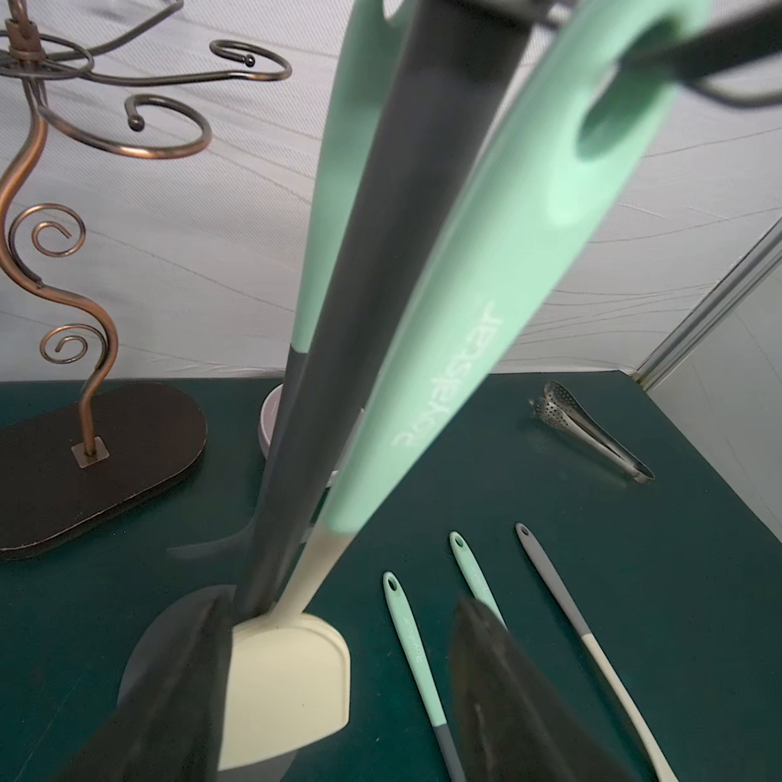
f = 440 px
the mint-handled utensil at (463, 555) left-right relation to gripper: right
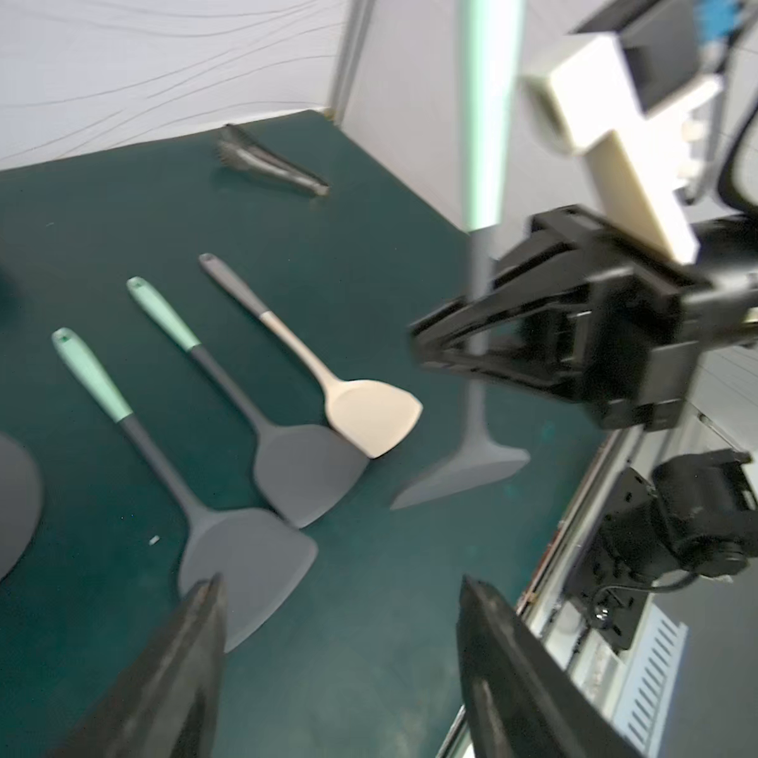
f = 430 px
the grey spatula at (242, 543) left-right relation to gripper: left
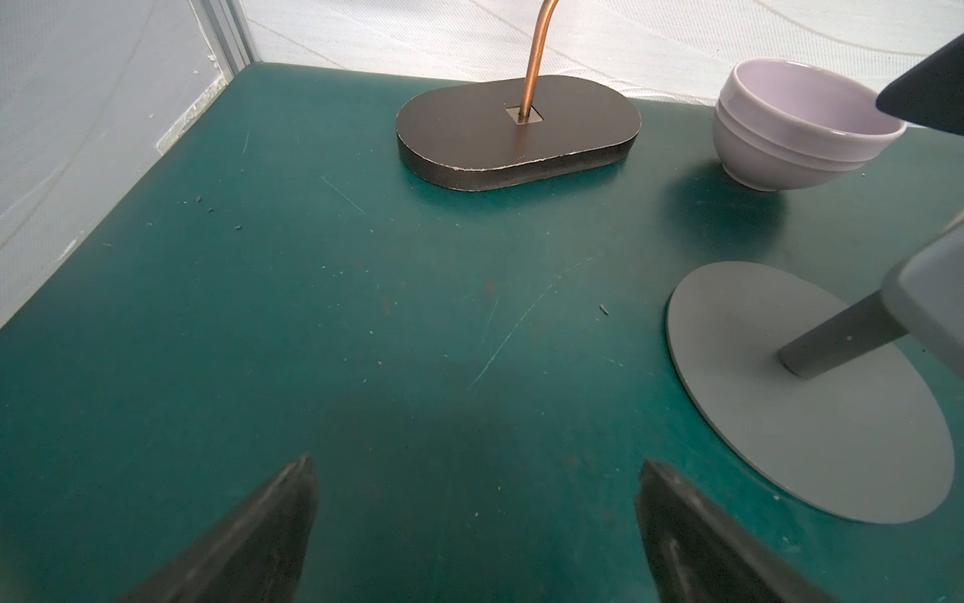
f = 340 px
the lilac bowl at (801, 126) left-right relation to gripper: right
